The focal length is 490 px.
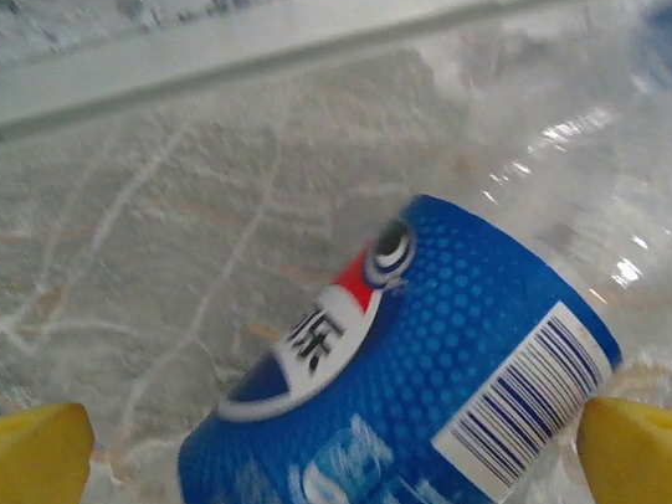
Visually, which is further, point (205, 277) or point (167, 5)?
point (167, 5)

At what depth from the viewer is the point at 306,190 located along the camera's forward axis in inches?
5.84

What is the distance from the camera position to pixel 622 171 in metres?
0.15

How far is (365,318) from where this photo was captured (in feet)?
0.28

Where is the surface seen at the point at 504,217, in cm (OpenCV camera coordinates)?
(5.0, -1.0, 14.5)

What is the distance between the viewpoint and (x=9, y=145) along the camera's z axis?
161 millimetres

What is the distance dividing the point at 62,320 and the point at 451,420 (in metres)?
0.12

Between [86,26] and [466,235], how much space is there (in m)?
0.16

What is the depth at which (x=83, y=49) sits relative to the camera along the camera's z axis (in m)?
0.17

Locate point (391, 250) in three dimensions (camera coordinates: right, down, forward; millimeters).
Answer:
(10, 0, 91)

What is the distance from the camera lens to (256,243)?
147 mm

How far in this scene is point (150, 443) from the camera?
0.457 ft

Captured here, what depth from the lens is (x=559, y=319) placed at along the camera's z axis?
8.7cm

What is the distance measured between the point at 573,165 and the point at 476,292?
84 millimetres

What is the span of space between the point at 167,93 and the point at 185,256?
0.199 feet

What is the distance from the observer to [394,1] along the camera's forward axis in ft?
0.55

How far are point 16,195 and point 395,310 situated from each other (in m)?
0.14

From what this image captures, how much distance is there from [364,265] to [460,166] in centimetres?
6.9

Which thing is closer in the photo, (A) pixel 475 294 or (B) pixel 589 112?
(A) pixel 475 294

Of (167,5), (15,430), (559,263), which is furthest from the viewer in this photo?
(167,5)

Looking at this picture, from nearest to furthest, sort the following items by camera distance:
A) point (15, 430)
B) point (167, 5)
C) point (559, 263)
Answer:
point (15, 430)
point (559, 263)
point (167, 5)

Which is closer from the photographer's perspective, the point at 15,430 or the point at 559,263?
the point at 15,430

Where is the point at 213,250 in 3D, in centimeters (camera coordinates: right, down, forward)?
(-3.7, -0.1, 14.7)
